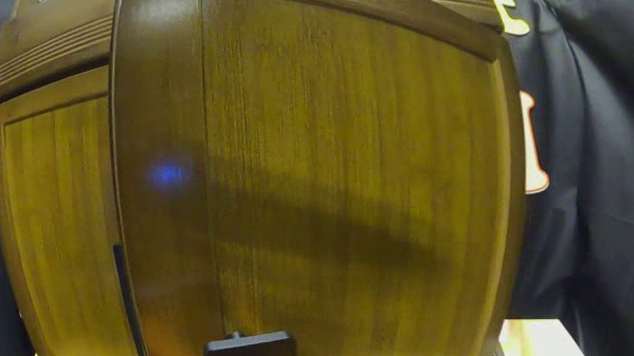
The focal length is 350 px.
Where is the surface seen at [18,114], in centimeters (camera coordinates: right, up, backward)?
(-31.4, 10.3, -25.8)

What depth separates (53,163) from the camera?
0.870 feet

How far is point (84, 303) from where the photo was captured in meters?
0.274

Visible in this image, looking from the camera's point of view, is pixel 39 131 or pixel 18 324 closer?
pixel 39 131

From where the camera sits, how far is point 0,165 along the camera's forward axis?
26.1 cm

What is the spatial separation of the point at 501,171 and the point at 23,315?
21.58 inches

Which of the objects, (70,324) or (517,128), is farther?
(70,324)

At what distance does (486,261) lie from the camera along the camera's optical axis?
23.9cm

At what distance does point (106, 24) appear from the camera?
0.841ft

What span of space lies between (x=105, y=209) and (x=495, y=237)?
34.0cm

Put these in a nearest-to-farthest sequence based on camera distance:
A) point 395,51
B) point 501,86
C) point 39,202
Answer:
point 395,51 < point 501,86 < point 39,202

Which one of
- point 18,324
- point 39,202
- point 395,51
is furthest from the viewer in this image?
point 18,324

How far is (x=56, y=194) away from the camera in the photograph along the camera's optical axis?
267 mm

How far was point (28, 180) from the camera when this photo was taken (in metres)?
0.265

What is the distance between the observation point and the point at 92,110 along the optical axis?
262mm

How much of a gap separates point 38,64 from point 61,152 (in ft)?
0.420

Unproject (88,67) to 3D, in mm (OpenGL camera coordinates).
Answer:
(-212, 138, -262)

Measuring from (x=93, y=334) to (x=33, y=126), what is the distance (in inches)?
10.84

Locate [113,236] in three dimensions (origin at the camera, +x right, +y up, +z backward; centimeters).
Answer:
(-18.8, -5.5, -26.9)

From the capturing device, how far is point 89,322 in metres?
0.275

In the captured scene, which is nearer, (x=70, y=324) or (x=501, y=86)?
(x=501, y=86)

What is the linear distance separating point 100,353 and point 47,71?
0.373 metres

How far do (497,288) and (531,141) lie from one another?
71.0cm
